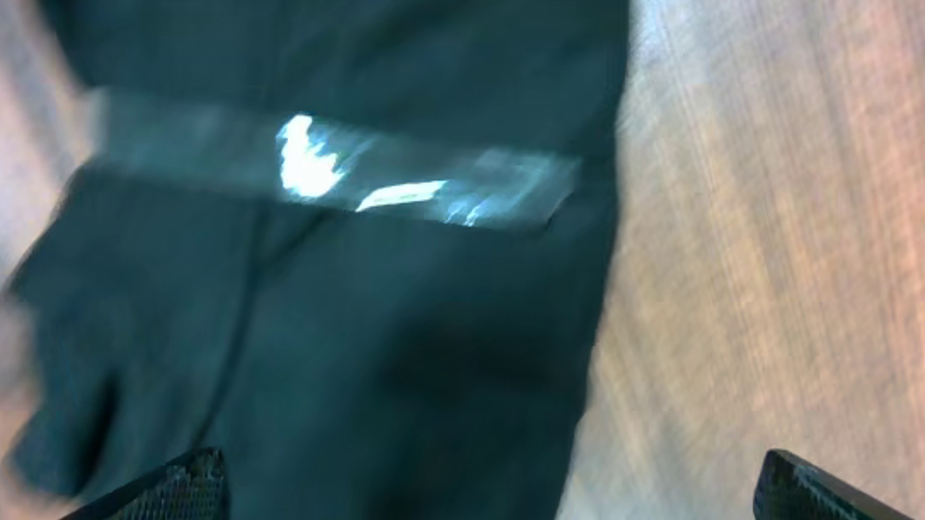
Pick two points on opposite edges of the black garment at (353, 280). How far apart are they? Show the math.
Physical size: about 16.9 cm
Edges: (14, 280), (603, 280)
Size in pixels = 603 - 14 = 589 px
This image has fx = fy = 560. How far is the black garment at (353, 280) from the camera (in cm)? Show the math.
Distance from the camera = focal length * physical size / size in pixels = 560 * 16.9 / 589 = 16.1 cm
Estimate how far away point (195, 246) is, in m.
0.16
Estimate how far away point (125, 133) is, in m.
0.15
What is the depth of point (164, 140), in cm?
15.3
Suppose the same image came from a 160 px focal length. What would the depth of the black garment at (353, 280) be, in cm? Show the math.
Distance from the camera = focal length * physical size / size in pixels = 160 * 16.9 / 589 = 4.6 cm
